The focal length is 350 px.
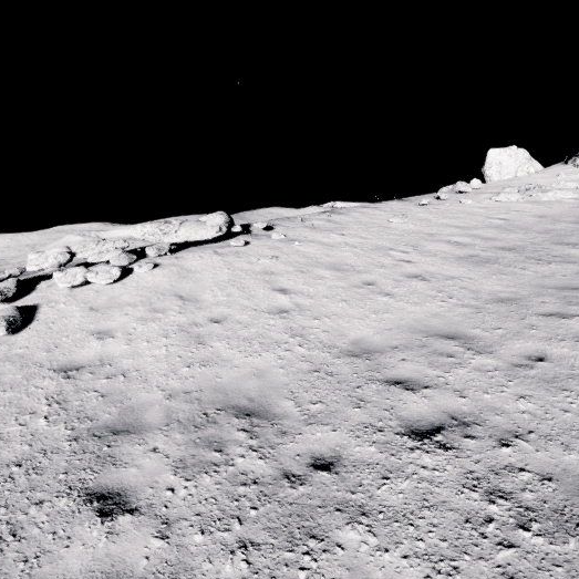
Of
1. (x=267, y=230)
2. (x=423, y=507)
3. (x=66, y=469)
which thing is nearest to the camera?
(x=423, y=507)

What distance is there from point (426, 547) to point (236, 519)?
176cm

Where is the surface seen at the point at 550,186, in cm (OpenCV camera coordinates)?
(1328, -524, 1796)

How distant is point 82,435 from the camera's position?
4.71m

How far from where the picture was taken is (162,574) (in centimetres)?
305

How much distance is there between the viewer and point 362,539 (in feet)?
10.7

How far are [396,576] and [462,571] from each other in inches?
21.0

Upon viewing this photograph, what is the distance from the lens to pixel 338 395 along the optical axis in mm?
5304

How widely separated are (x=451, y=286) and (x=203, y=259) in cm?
709

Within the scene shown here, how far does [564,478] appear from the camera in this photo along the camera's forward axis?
12.2 ft

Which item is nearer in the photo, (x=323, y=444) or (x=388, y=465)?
(x=388, y=465)

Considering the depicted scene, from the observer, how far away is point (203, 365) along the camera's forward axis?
6225mm

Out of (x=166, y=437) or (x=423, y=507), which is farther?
(x=166, y=437)

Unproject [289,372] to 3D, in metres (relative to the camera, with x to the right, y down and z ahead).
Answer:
(0.00, 1.40, 6.01)

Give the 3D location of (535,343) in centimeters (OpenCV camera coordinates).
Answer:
(431, 95, 626)

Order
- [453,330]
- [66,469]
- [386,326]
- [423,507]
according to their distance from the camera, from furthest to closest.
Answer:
[386,326], [453,330], [66,469], [423,507]

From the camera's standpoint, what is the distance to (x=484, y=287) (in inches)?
355

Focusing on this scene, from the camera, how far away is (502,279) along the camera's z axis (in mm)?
9400

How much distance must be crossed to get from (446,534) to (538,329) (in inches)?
196

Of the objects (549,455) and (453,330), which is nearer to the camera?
(549,455)

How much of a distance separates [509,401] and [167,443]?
4623 mm

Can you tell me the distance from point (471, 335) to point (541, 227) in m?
9.20

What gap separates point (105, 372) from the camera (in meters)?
6.16
